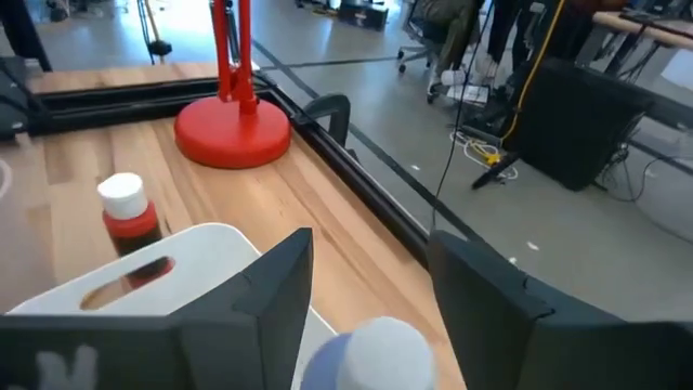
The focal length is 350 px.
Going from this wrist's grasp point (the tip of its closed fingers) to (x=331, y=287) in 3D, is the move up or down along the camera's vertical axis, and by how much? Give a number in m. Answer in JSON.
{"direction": "down", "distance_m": 0.064}

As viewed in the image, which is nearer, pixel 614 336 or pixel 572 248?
pixel 614 336

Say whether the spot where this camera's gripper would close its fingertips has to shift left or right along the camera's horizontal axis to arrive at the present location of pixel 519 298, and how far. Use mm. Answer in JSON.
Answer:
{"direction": "right", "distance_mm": 22}

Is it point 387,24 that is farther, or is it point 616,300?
point 387,24

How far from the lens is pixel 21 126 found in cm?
38.5

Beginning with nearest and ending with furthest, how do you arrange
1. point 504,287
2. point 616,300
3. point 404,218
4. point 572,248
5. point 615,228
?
point 504,287 < point 404,218 < point 616,300 < point 572,248 < point 615,228

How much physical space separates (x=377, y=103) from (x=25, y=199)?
7.959ft

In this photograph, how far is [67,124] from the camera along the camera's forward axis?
0.424 metres

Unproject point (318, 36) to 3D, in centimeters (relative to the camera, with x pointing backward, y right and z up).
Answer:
(-357.8, -25.1, 164.1)

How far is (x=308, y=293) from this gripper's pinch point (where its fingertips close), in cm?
2.5

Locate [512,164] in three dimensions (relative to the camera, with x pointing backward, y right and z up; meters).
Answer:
(-2.189, 1.061, 0.204)

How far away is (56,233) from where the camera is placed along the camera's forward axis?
0.316 meters

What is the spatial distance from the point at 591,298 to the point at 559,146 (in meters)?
0.946

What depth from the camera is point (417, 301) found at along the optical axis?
0.322 meters

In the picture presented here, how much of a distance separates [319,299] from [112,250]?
19.1 cm

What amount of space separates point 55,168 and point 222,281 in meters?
0.248

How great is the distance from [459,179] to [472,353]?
2020 mm

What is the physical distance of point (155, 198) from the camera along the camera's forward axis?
36.8 cm

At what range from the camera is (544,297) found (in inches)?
2.52

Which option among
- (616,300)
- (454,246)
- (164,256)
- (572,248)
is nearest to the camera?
(454,246)

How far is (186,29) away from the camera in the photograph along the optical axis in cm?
318.3

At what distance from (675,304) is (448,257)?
2.061 meters

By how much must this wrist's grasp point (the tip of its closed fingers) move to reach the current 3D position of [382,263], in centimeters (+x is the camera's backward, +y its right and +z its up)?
(-24.0, 2.9, -4.8)

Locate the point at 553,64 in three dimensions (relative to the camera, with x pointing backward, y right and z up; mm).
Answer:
(-1943, 1177, 739)

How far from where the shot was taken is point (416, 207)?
175.6 centimetres

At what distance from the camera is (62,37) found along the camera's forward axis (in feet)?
8.900

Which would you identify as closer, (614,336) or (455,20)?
(614,336)
